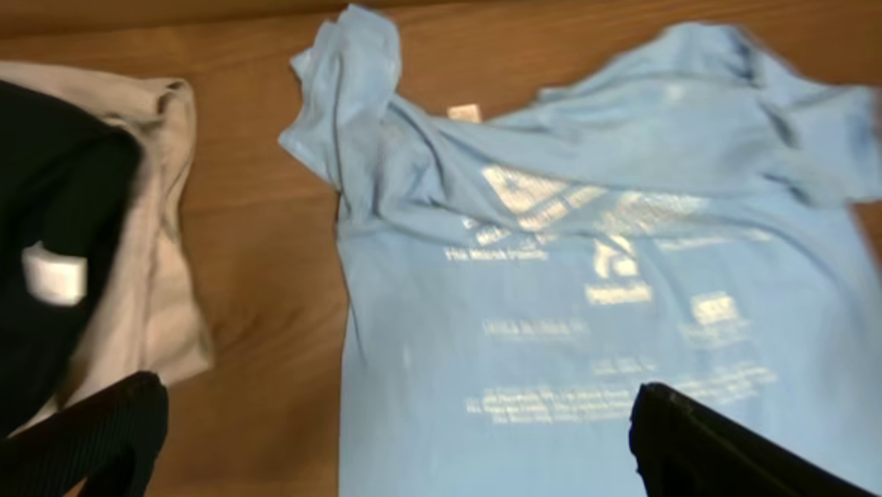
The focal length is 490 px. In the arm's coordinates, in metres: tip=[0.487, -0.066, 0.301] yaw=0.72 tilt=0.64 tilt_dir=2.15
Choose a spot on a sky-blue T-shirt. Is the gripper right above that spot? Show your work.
Sky-blue T-shirt: at (599, 243)
Going straight down, the gripper lands at: (362, 335)
Offset right in the image ≈ 0.204 m
Offset up in the image ≈ 0.079 m
Image right, in the arm's axes = (cos(yaw), sin(yaw)) = (cos(0.72), sin(0.72)) = (0.752, 0.659)
Image up, in the arm's axes = (-sin(yaw), cos(yaw)) = (-0.659, 0.752)
Move = offset right × image right + offset up × image up = 0.204 × (0.752, 0.659) + 0.079 × (-0.659, 0.752) = (0.101, 0.194) m
New position = tip + move = (0.487, -0.066) + (0.101, 0.194) = (0.588, 0.128) m
Length of the move = √(0.101² + 0.194²) = 0.219 m
Lined up (within 0.02 m)? 0.219 ≥ 0.02, so no
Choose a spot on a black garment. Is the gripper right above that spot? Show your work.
Black garment: at (27, 167)
Going straight down, the gripper lands at: (362, 335)
Offset right in the image ≈ -0.208 m
Offset up in the image ≈ 0.101 m
Image right, in the arm's axes = (cos(yaw), sin(yaw)) = (cos(0.72), sin(0.72)) = (0.752, 0.659)
Image up, in the arm's axes = (-sin(yaw), cos(yaw)) = (-0.659, 0.752)
Move = offset right × image right + offset up × image up = -0.208 × (0.752, 0.659) + 0.101 × (-0.659, 0.752) = (-0.223, -0.061) m
New position = tip + move = (0.487, -0.066) + (-0.223, -0.061) = (0.264, -0.127) m
Length of the move = √((-0.223)² + (-0.061)²) = 0.231 m
Lined up (within 0.02 m)? 0.231 ≥ 0.02, so no
